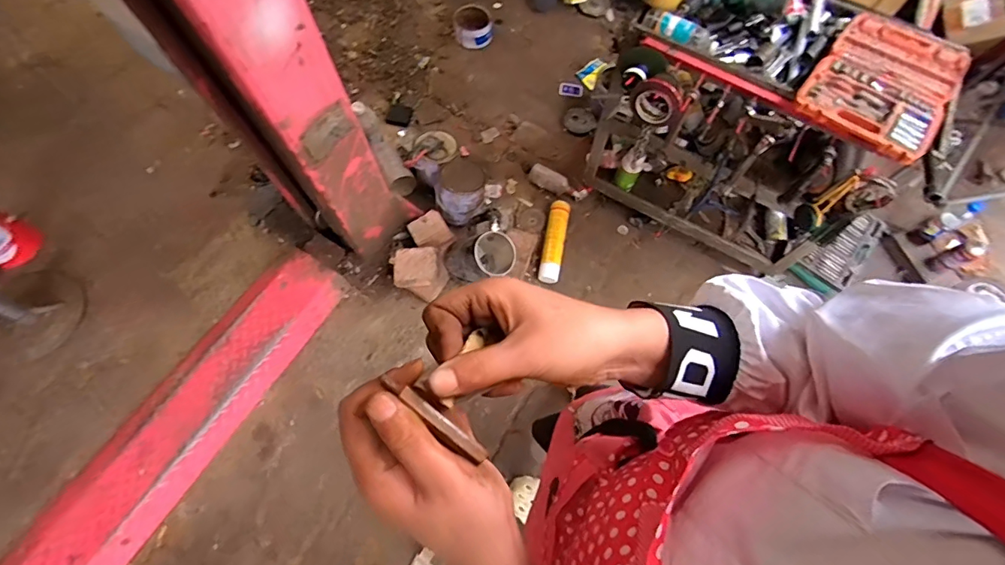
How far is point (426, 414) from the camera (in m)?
0.263
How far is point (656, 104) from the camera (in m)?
1.036
